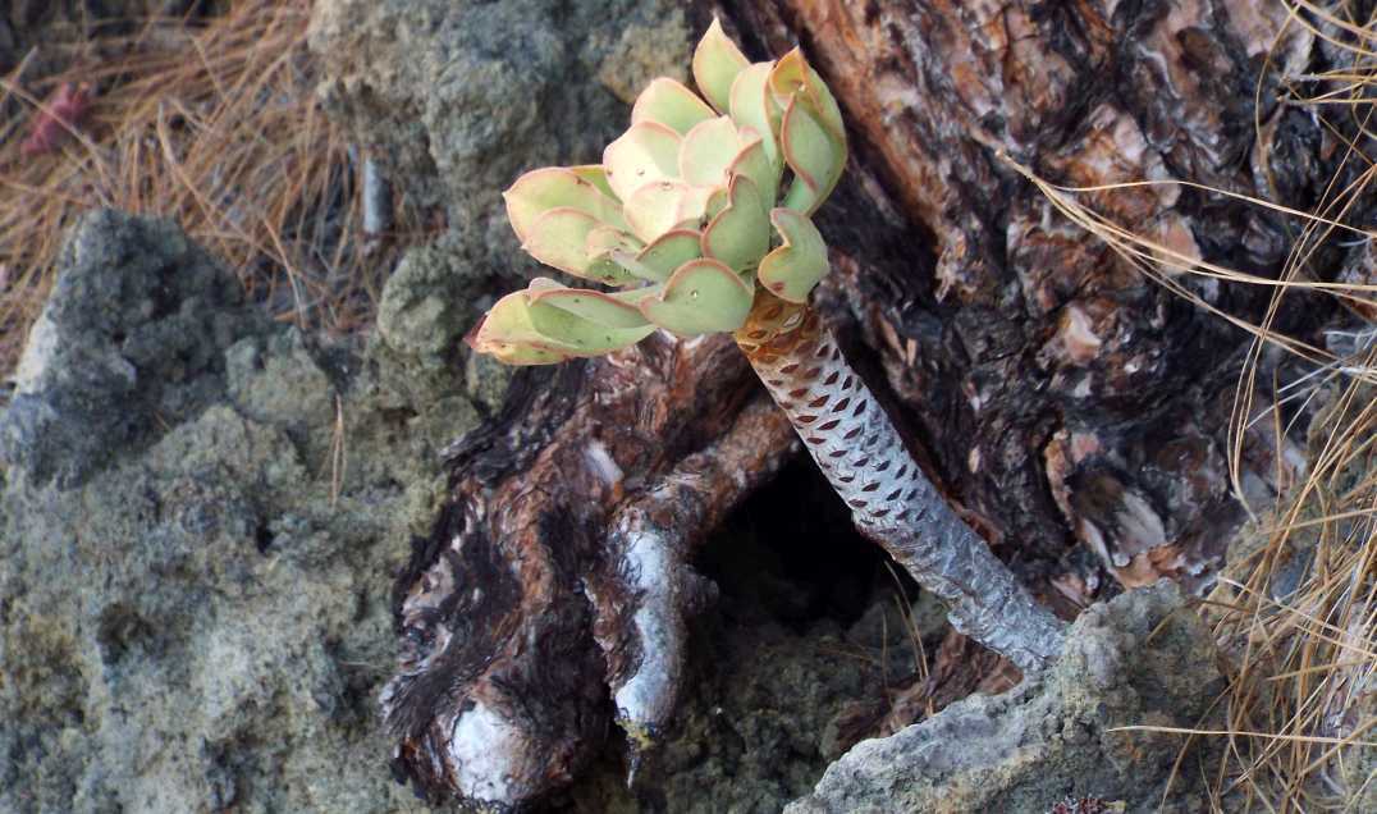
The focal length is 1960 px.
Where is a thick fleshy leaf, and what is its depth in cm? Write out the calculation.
Position in the image: (580, 330)
Opposite edges: (530, 321), (639, 341)
Size in pixels = sqrt((639 - 530)^2 + (341 - 321)^2) = 111 px
Real size: about 3.7 cm
Depth = focal length * real size / size in pixels = 1960 * 3.7 / 111 = 65.3 cm
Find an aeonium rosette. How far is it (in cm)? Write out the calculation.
Position in the image: (677, 211)
Opposite edges: (483, 351), (832, 97)
Size in pixels = sqrt((832 - 483)^2 + (351 - 97)^2) = 432 px
Real size: about 14.2 cm
Depth = focal length * real size / size in pixels = 1960 * 14.2 / 432 = 64.4 cm
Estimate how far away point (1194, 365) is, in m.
0.799
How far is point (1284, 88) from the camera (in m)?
0.761
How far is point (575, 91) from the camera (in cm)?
94.6
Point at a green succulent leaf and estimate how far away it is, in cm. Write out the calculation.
Position in the image: (588, 303)
Opposite edges: (526, 289), (648, 321)
Size in pixels = sqrt((648 - 526)^2 + (321 - 289)^2) = 126 px
Real size: about 4.0 cm
Depth = focal length * real size / size in pixels = 1960 * 4.0 / 126 = 62.2 cm
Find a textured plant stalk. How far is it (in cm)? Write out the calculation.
Position in the image: (890, 483)
Opposite edges: (753, 311), (1038, 667)
Size in pixels = sqrt((1038 - 753)^2 + (667 - 311)^2) = 456 px
Real size: about 16.3 cm
Depth = focal length * real size / size in pixels = 1960 * 16.3 / 456 = 70.1 cm
